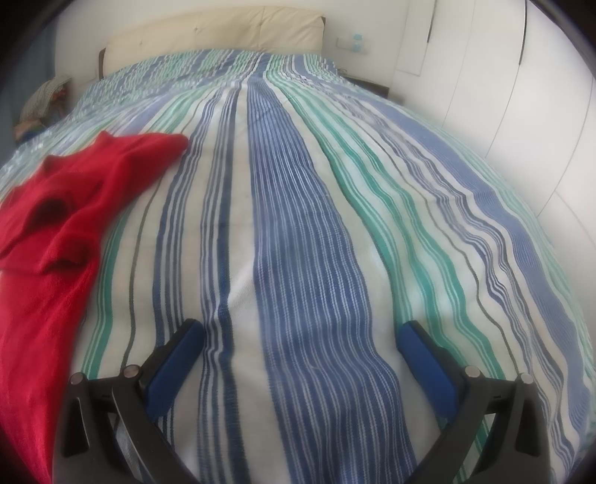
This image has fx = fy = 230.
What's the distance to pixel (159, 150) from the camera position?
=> 14.7 centimetres
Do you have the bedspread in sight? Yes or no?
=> yes
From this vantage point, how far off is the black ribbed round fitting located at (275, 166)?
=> I can't answer that: there isn't a black ribbed round fitting in the photo.
